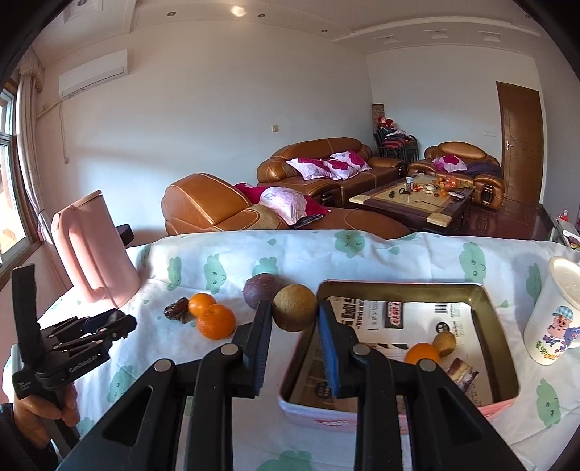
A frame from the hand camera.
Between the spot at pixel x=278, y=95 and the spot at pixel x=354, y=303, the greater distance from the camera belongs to the spot at pixel x=278, y=95.
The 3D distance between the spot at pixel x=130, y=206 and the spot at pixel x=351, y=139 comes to 3.25 m.
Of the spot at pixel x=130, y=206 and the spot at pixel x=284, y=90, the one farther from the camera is the spot at pixel x=284, y=90.
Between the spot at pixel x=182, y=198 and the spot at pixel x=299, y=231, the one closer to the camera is the spot at pixel x=299, y=231.
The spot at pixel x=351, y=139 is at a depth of 3.20 m.
